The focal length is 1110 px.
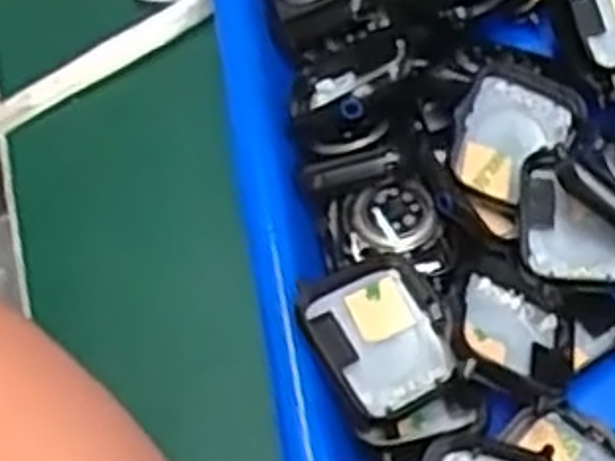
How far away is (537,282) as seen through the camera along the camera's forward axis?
1.003 ft

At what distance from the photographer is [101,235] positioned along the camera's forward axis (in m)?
0.43

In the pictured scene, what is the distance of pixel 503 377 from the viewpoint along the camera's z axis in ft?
0.97

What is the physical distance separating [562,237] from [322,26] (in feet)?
0.37

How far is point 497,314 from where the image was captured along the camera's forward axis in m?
0.32

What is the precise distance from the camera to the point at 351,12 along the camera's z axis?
36.8cm

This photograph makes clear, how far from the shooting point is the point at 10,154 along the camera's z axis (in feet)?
1.33

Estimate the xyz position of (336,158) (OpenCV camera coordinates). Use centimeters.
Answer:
(0.9, -2.1, 33.7)

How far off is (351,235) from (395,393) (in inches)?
2.07

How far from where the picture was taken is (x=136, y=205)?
0.43 meters

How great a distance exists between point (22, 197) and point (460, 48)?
162 mm

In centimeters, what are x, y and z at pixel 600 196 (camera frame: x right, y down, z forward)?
(8.0, -0.9, 30.0)

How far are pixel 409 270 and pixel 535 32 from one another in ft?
0.36

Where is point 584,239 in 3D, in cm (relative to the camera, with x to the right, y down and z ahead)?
(8.0, 0.3, 31.6)

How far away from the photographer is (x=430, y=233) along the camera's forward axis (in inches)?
12.81

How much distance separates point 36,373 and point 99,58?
142mm

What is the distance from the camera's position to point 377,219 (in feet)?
1.08
